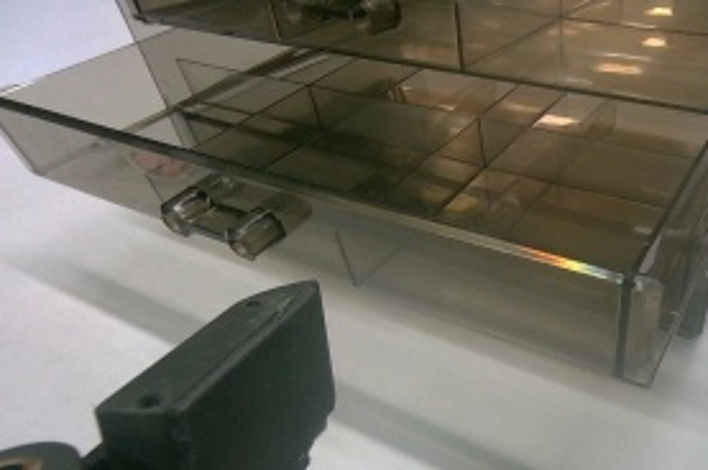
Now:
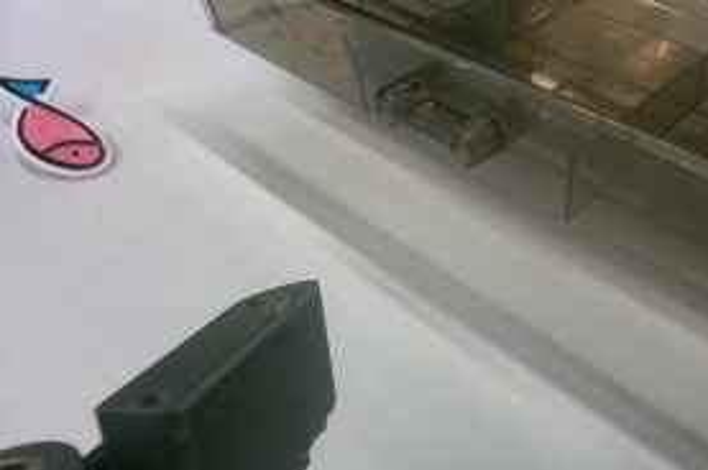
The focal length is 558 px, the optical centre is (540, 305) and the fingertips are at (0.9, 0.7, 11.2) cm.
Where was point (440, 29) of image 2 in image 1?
[249, 132]
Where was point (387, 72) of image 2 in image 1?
[178, 187]
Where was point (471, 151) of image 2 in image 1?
[247, 245]
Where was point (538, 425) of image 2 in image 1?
out of view
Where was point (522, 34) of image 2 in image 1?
[335, 125]
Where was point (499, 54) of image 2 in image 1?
[311, 148]
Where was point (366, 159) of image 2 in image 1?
[209, 266]
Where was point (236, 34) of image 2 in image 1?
[53, 174]
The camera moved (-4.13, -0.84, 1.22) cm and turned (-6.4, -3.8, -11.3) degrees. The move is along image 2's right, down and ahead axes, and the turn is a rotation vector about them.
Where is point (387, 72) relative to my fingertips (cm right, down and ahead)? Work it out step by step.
Same point in image 1: (178, 187)
Lens distortion: small
Without the rotation = (178, 187) rotated by (6.4, 3.8, 11.3) degrees = (252, 60)
Disparity in x = 252 - 387 = -135 px
Pixels from centre = 252 - 540 = -288 px
Depth = (focal length · move right - pixels from centre · move ahead) / disparity = (558 · (-4.13) - (-288) · 1.22) / (-135) = (-2304.54 - (-351.36)) / (-135) = -1953.18 / (-135) = 14.5 cm
Right of the camera = (x - centre x) · depth / focal length = (387 - 540) · 14.5 / 558 = -4.0 cm
Down from the camera = (y - centre y) · depth / focal length = (72 - 305) · 14.5 / 558 = -6.1 cm
From the fingertips = (right, down, depth) - fingertips = (-4.0, -6.1, 14.5) - (0.9, 0.7, 11.2) = (-4.9, -6.8, 3.3) cm
Would the fingertips close on that exact spot? no
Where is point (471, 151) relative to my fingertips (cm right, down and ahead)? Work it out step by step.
Same point in image 1: (247, 245)
Lens distortion: small
Without the rotation = (247, 245) rotated by (6.4, 3.8, 11.3) degrees = (309, 131)
Disparity in x = 309 - 471 = -162 px
Pixels from centre = 309 - 540 = -231 px
Depth = (focal length · move right - pixels from centre · move ahead) / disparity = (558 · (-4.13) - (-231) · 1.22) / (-162) = (-2304.54 - (-281.82)) / (-162) = -2022.72 / (-162) = 12.5 cm
Right of the camera = (x - centre x) · depth / focal length = (471 - 540) · 12.5 / 558 = -1.5 cm
Down from the camera = (y - centre y) · depth / focal length = (151 - 305) · 12.5 / 558 = -3.4 cm
From the fingertips = (right, down, depth) - fingertips = (-1.5, -3.4, 12.5) - (0.9, 0.7, 11.2) = (-2.4, -4.1, 1.3) cm
Would the fingertips close on that exact spot? no
